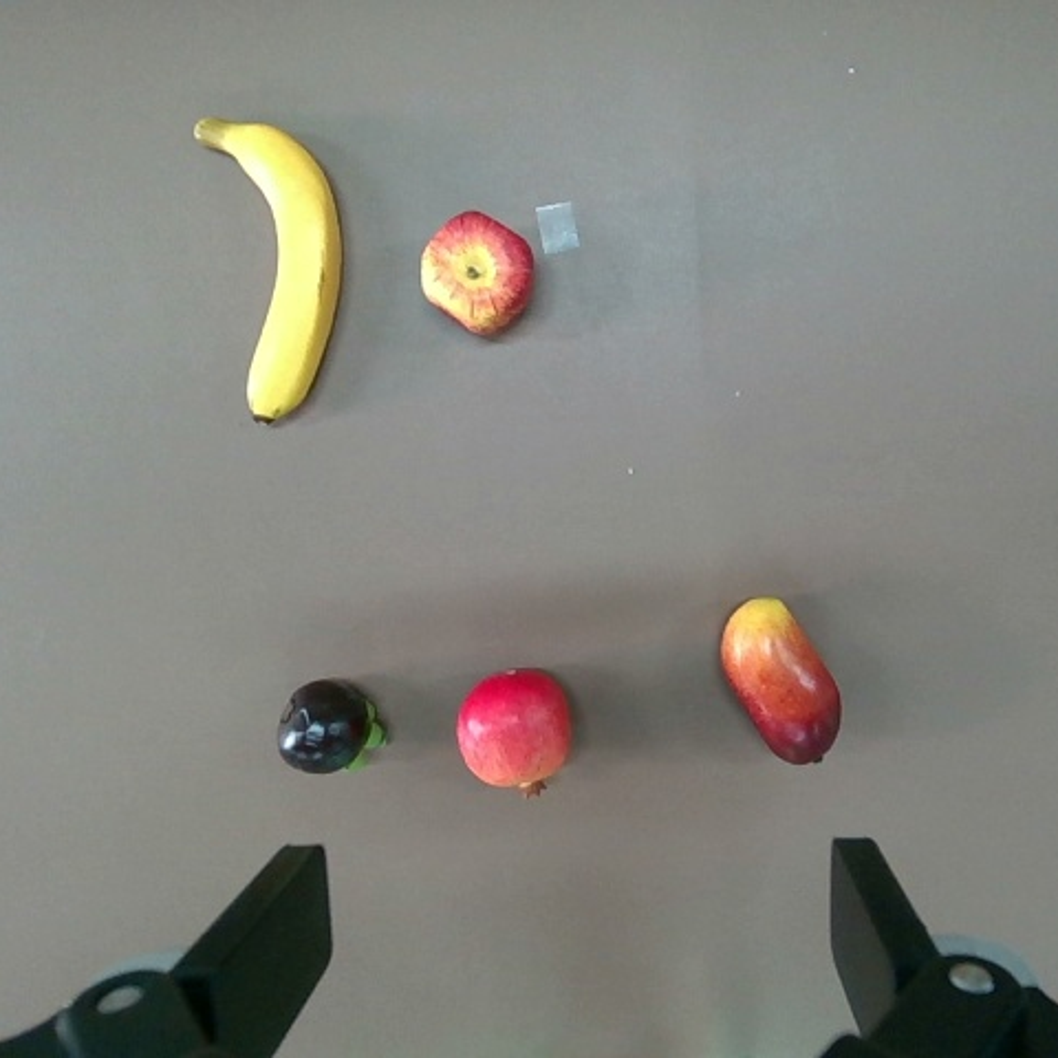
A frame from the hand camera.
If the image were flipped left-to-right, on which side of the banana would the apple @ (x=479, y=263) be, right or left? left
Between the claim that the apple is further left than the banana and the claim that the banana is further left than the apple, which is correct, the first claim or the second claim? the second claim
